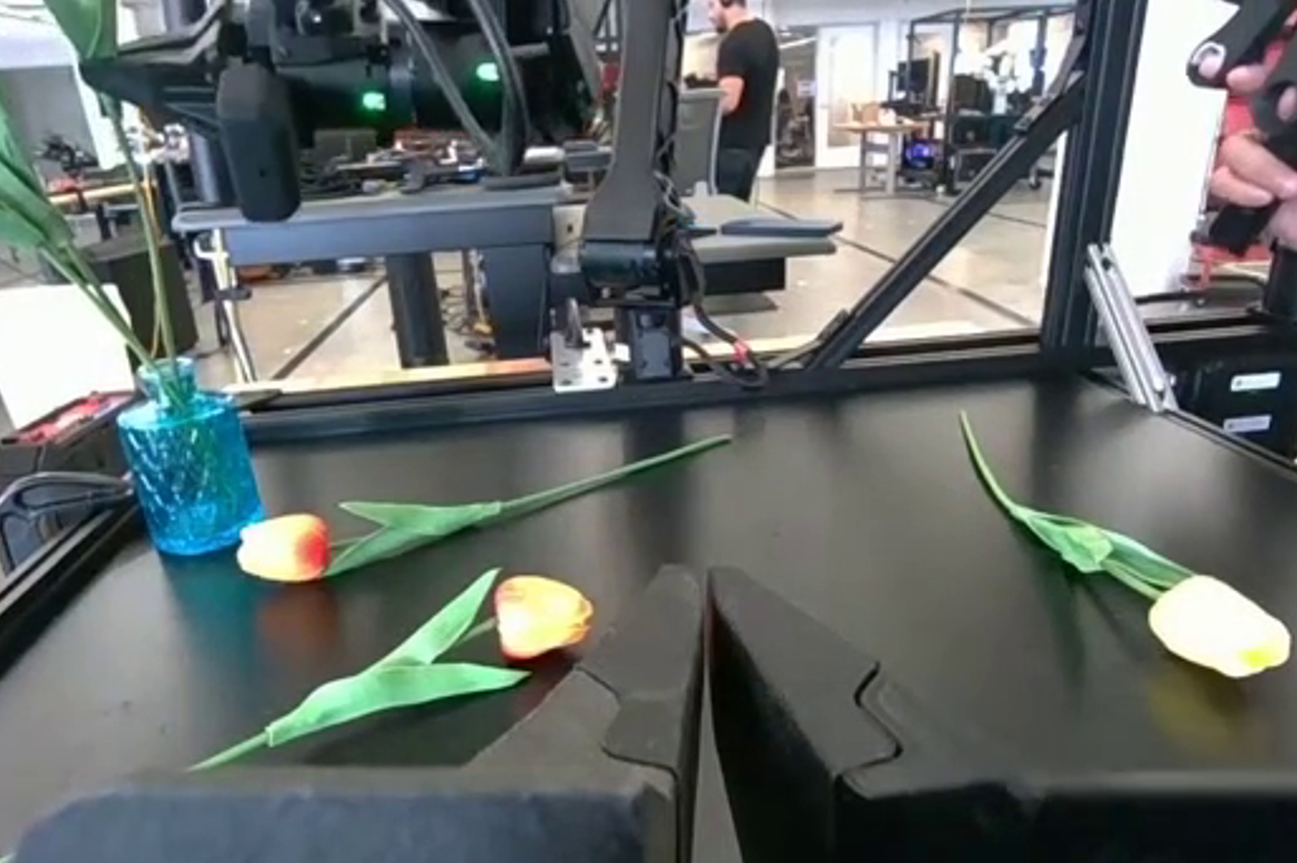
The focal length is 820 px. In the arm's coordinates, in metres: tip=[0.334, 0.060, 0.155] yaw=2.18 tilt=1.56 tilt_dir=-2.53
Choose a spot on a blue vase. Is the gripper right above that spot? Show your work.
Blue vase: at (187, 468)
Where the gripper would land: below the picture
Gap right in the picture: about -0.270 m
Gap up in the picture: about 0.328 m
Picture right, in the arm's axes = (cos(yaw), sin(yaw)) = (cos(2.18), sin(2.18)) = (-0.572, 0.820)
Picture up, in the arm's axes = (-sin(yaw), cos(yaw)) = (-0.820, -0.572)
Move = gap right * picture right + gap up * picture up = -0.270 * (-0.572, 0.820) + 0.328 * (-0.820, -0.572) = (-0.115, -0.409) m
New position = tip + move = (0.334, 0.060) + (-0.115, -0.409) = (0.219, -0.349) m
Length of the move = sqrt((-0.115)^2 + (-0.409)^2) = 0.425 m
Lined up (within 0.02 m)? 0.425 >= 0.02, so no
